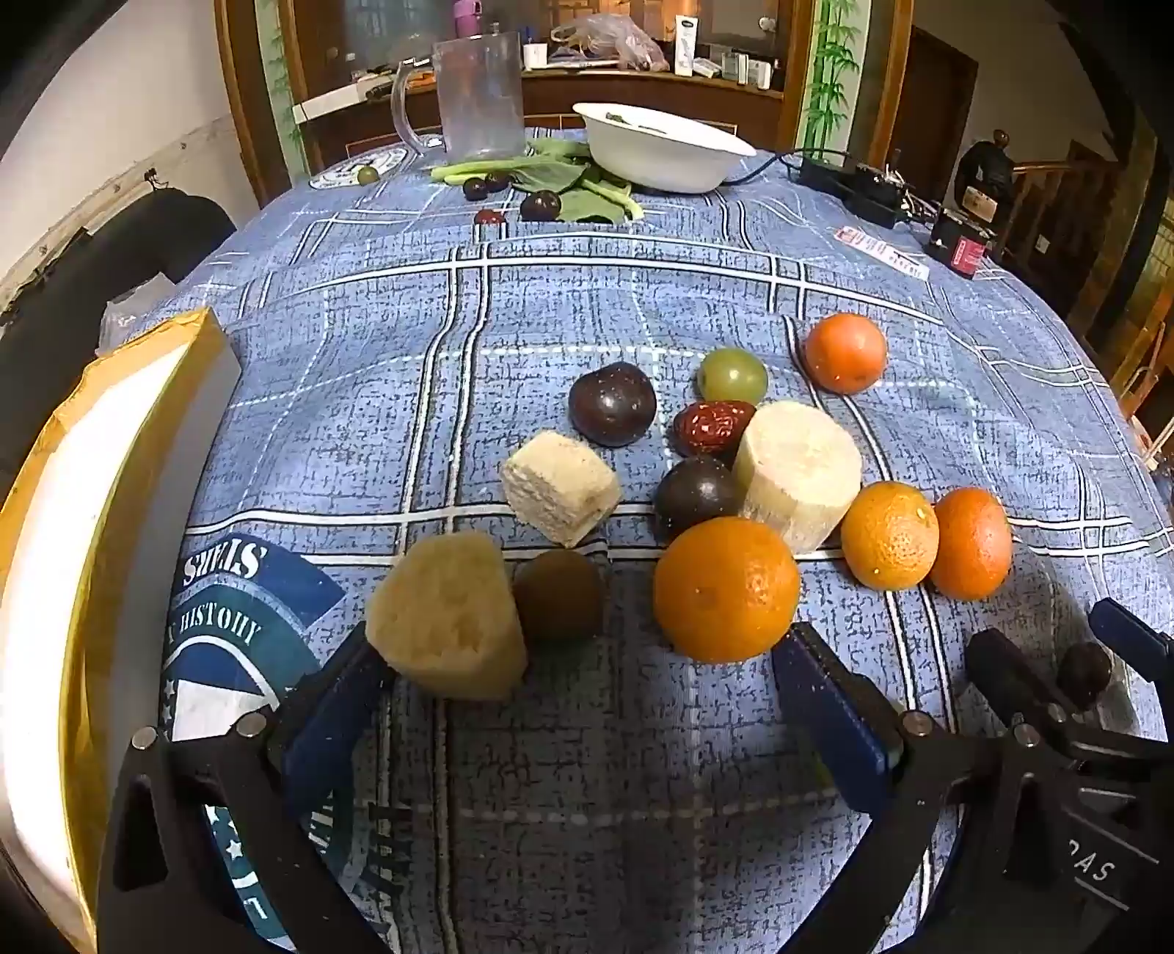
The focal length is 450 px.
As the crow flies, the red date near (x=706, y=425) to the white bowl near (x=658, y=150) is 24.8 centimeters.
The true width of the dark fruit near (x=613, y=402) is 2.8 centimeters.
Of the white bowl near (x=658, y=150) and the red date near (x=706, y=425), the camera is closer to the red date.
